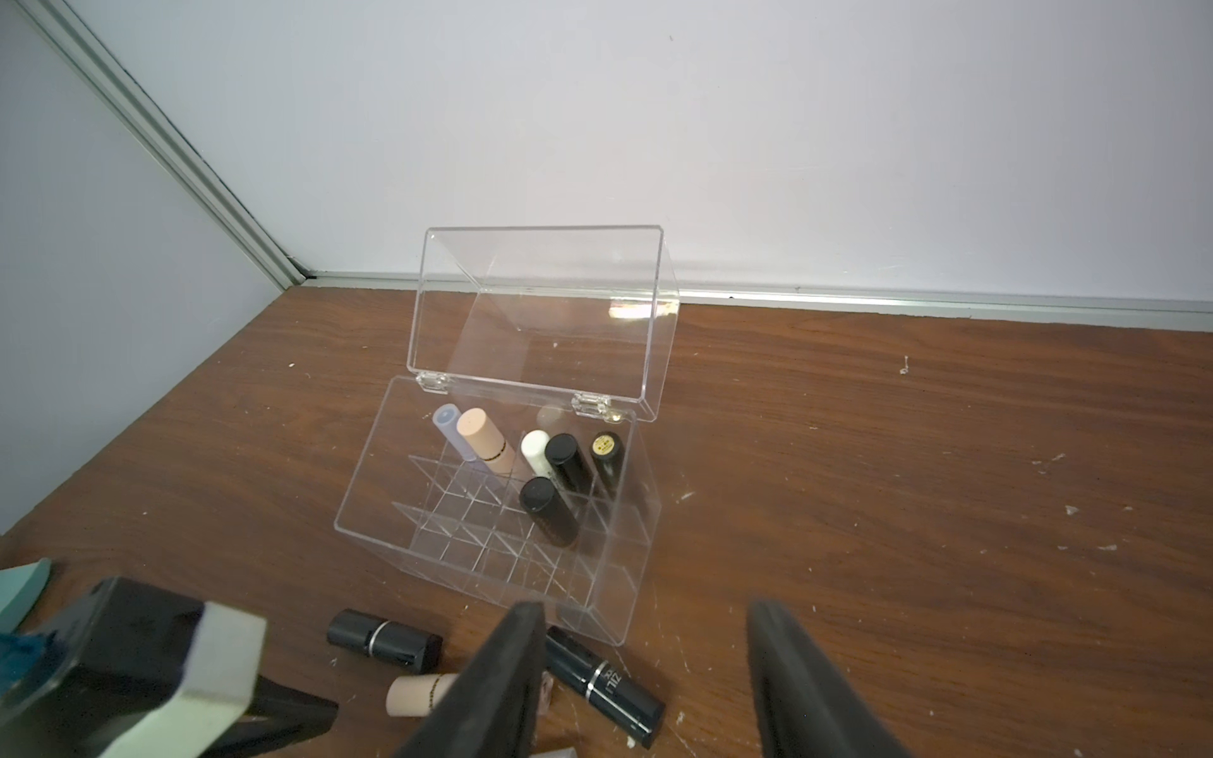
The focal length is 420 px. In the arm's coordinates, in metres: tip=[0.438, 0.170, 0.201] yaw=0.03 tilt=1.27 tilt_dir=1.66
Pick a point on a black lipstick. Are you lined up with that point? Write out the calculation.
Black lipstick: at (604, 683)
Going straight down, the gripper lands at: (692, 751)
Gap right in the picture ≈ -0.043 m
Gap up in the picture ≈ 0.025 m
Picture right, in the arm's axes = (cos(yaw), sin(yaw)) = (cos(0.03), sin(0.03)) = (1.000, 0.030)
Picture up, in the arm's axes = (-sin(yaw), cos(yaw)) = (-0.030, 1.000)
Move = gap right × picture right + gap up × picture up = -0.043 × (1.000, 0.030) + 0.025 × (-0.030, 1.000) = (-0.044, 0.024) m
New position = tip + move = (0.438, 0.170) + (-0.044, 0.024) = (0.394, 0.194) m
Length of the move = √((-0.044)² + 0.024²) = 0.050 m
Lined up (within 0.02 m)? 0.050 ≥ 0.02, so no
